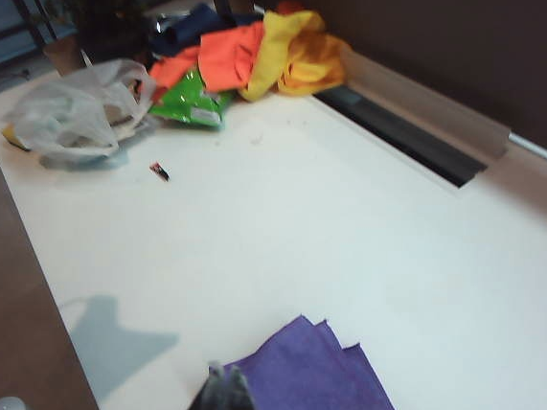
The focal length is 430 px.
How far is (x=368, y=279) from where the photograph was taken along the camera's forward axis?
0.566m

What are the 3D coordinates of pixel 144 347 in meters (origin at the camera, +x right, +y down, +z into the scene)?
(-0.161, 0.177, 0.542)

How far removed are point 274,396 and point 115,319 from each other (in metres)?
0.242

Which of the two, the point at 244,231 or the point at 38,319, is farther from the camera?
the point at 38,319

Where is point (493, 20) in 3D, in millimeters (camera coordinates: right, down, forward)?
(303, -254, 604)

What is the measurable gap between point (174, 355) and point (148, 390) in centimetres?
4.6

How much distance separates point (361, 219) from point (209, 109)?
35.6 centimetres

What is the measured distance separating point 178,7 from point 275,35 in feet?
8.373

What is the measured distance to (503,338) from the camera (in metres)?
0.493

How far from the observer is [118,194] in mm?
736

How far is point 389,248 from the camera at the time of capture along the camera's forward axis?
59.4cm

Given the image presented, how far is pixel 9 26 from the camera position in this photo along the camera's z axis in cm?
265.9

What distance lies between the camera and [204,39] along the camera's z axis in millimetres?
865

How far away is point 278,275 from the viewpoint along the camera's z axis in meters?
0.588

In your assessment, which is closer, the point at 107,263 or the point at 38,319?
the point at 107,263

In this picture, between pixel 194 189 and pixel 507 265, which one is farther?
pixel 194 189

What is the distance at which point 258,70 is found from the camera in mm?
841
